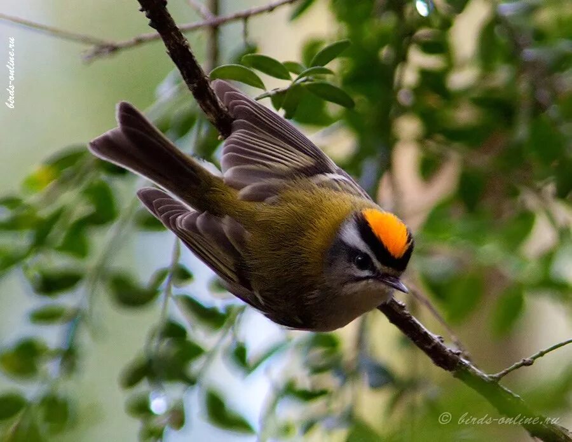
Query: Tell me if the small bird at <269, 215> would slide into a 1 inch opening without touching the sides. Answer yes or no.
Result: no
Query: Along the viewing direction, how far away is the small bird at <269, 215> (inches)? A rough figure will do. Don't use digits.
Result: ten inches
Query: Give me a length estimate for the small bird at <269, 215>. Measure in inches. A rough figure will do. Don't use digits.
Result: three inches
